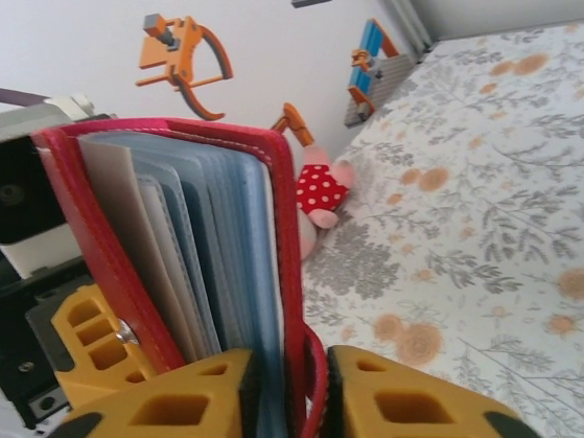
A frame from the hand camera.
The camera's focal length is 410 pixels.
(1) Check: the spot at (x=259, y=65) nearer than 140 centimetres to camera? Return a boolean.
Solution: True
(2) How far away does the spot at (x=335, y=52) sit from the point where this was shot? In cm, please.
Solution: Around 75.8 centimetres
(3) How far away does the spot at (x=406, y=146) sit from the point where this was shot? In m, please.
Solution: Around 0.603 metres
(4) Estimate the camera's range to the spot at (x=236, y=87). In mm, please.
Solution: Around 699 millimetres
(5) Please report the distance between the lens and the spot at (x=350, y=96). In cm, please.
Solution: Around 79.5 centimetres
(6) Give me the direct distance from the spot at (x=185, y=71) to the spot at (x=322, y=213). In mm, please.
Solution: Around 323 millimetres
